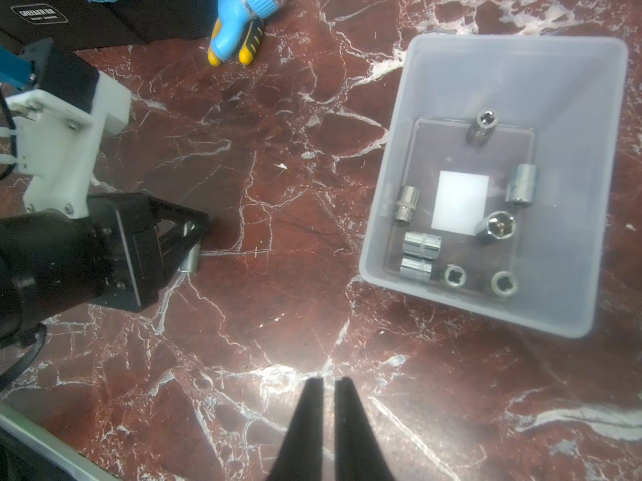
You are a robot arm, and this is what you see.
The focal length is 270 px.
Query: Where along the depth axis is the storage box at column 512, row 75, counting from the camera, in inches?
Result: 6.6 in.
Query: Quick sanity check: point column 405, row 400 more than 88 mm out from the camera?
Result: Yep.
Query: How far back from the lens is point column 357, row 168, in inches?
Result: 9.4 in.
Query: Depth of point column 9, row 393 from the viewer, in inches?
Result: 12.0 in.
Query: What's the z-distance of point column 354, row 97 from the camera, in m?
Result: 0.249 m.
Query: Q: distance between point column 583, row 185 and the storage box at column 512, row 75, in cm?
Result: 7.8 cm.
